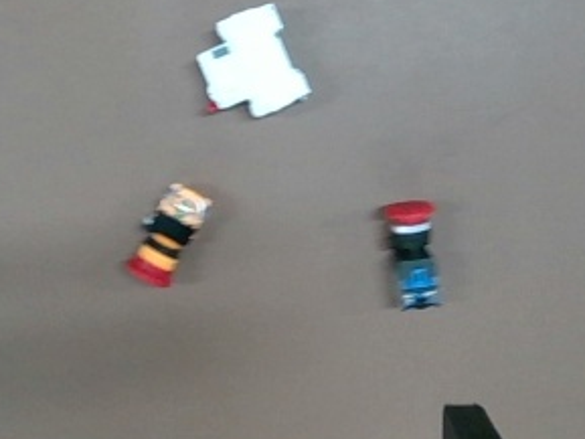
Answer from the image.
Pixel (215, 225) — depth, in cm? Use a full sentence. Pixel (215, 225) lies at roughly 62.5 centimetres from the camera.
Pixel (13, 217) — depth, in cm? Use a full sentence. Pixel (13, 217) lies at roughly 62.1 centimetres from the camera.
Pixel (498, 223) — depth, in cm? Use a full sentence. Pixel (498, 223) lies at roughly 63.0 centimetres from the camera.
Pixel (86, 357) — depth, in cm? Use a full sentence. Pixel (86, 357) lies at roughly 63.9 centimetres from the camera.
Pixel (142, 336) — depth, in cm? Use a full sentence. Pixel (142, 336) lies at roughly 63.8 centimetres from the camera.
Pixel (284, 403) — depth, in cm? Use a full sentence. Pixel (284, 403) lies at roughly 64.9 centimetres from the camera.
